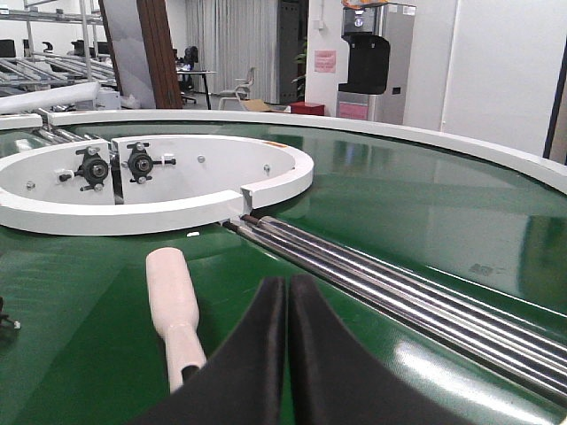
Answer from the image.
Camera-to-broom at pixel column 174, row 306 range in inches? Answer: 13.9 inches
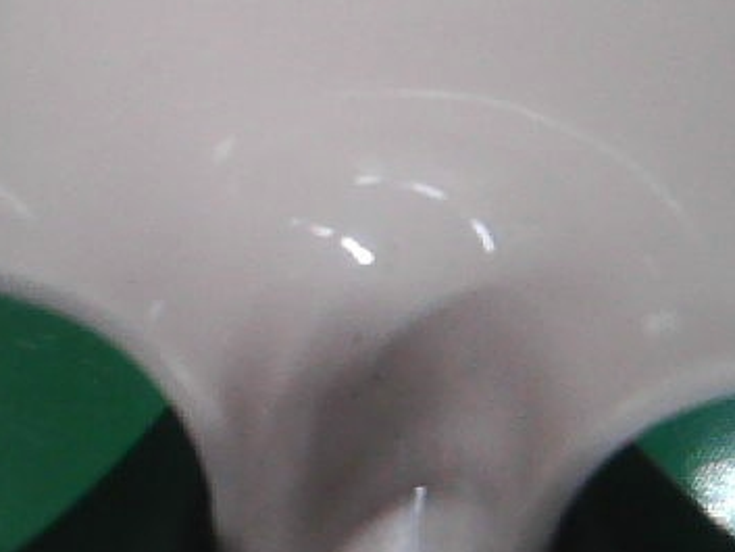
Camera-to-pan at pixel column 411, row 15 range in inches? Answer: 5.1 inches
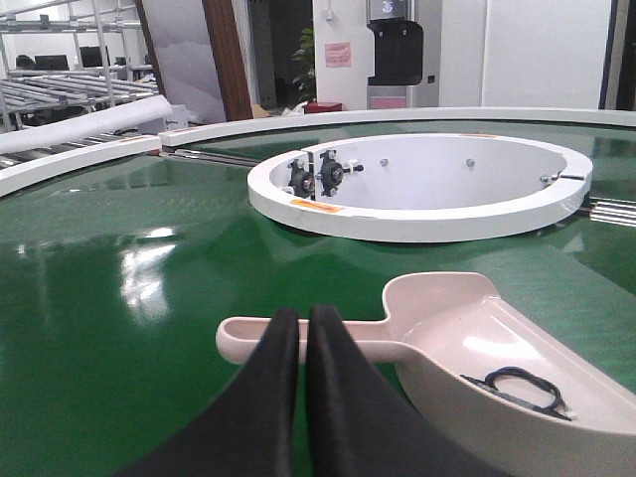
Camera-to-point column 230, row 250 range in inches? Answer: 25.6 inches
